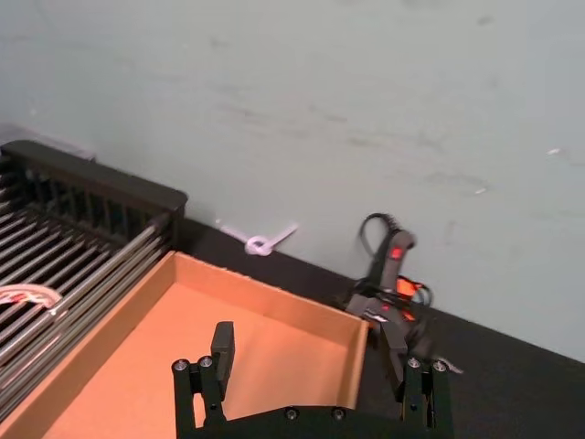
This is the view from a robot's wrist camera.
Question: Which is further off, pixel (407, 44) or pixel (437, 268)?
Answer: pixel (437, 268)

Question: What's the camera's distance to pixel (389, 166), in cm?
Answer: 33.9

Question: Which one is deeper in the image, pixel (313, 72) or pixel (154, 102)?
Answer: pixel (154, 102)

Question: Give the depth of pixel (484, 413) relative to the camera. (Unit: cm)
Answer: 31.0

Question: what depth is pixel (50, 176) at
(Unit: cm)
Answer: 36.5

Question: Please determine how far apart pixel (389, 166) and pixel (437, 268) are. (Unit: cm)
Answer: 12.3

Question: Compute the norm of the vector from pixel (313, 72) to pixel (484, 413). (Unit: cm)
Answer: 33.5

